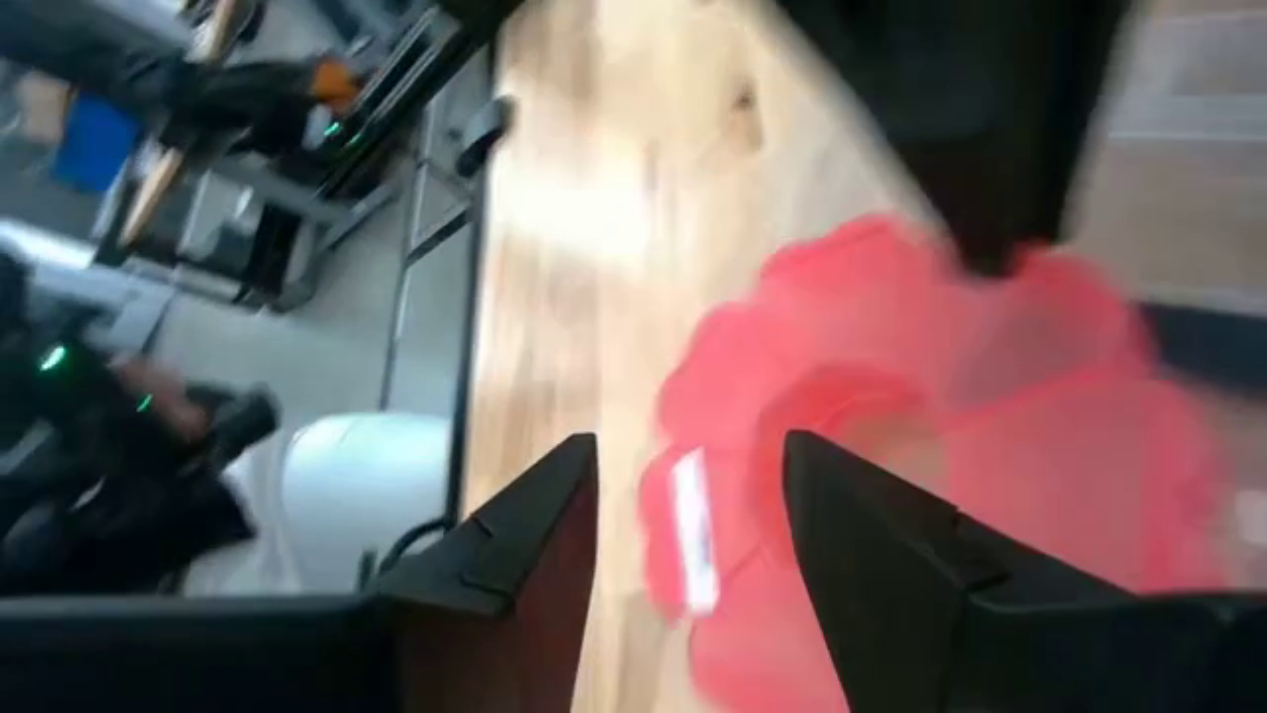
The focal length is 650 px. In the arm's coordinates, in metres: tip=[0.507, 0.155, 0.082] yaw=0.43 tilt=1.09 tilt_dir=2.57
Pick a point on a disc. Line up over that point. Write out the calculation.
Disc: at (931, 456)
Going straight down, the gripper lands at: (907, 537)
Error right in the picture ≈ 0.011 m
Error up in the picture ≈ 0.018 m
Picture right, in the arm's axes = (cos(yaw), sin(yaw)) = (cos(0.43), sin(0.43)) = (0.909, 0.417)
Picture up, in the arm's axes = (-sin(yaw), cos(yaw)) = (-0.417, 0.909)
Move = error right × picture right + error up × picture up = 0.011 × (0.909, 0.417) + 0.018 × (-0.417, 0.909) = (0.002, 0.021) m
Goal = tip + move = (0.507, 0.155) + (0.002, 0.021) = (0.509, 0.176) m
Length of the move = √(0.002² + 0.021²) = 0.021 m
Lined up before moving (within 0.02 m)? 0.021 ≥ 0.02, so no
